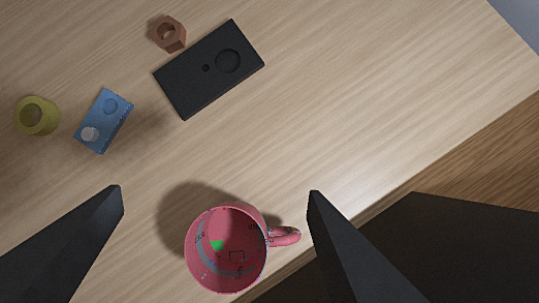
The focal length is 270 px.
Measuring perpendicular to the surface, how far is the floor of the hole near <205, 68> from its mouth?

~8 mm.

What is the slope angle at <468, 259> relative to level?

~90 degrees.

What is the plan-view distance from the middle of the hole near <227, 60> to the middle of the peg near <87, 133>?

~199 mm.

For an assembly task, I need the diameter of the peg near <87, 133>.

~18 mm.

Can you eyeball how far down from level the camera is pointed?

~86 degrees.

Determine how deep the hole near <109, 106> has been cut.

~7 mm.

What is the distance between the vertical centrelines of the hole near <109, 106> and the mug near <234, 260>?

~228 mm.

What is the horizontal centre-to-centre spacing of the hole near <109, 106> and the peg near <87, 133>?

~42 mm.

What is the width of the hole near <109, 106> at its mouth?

~22 mm.

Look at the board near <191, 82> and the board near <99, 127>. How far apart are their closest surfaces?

~44 mm.

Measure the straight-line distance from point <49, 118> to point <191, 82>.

~191 mm.

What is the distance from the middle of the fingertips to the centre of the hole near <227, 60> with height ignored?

~154 mm.

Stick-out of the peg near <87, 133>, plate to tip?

~10 mm.

